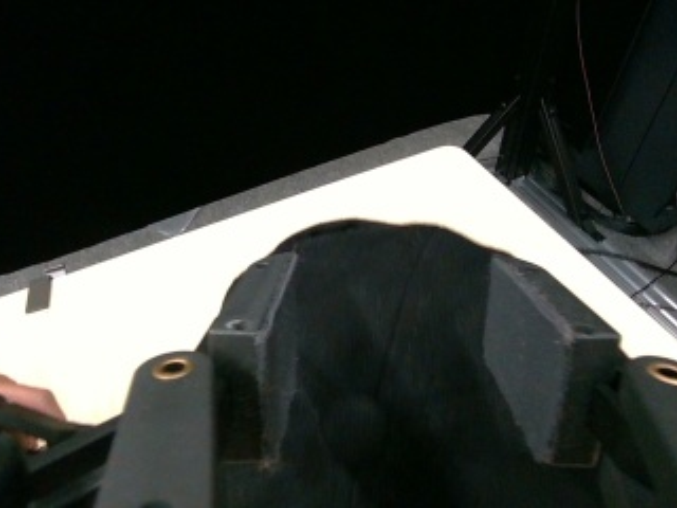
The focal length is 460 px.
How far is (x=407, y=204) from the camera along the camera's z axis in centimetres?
51.5

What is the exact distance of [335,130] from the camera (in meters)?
1.176

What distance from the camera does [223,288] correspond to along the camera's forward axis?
46.4 centimetres

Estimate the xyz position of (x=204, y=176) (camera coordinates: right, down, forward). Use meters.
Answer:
(-0.318, -0.183, 1.097)

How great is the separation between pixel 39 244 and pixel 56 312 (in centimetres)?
68.9

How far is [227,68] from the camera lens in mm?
945

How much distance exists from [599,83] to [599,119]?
0.325ft

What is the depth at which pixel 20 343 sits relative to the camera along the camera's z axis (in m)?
0.438

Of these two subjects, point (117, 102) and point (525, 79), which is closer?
point (117, 102)

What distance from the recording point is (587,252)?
1303 millimetres

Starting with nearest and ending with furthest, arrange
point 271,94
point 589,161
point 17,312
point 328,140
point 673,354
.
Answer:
point 673,354, point 17,312, point 271,94, point 328,140, point 589,161

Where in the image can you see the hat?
[396,318]

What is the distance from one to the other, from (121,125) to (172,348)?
674 mm

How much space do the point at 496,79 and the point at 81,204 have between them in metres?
1.117

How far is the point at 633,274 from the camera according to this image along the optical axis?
4.079 ft

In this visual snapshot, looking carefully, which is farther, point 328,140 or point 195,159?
point 328,140

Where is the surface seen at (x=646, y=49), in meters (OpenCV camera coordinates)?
(0.733, -0.487, 1.074)

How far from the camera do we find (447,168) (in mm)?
546
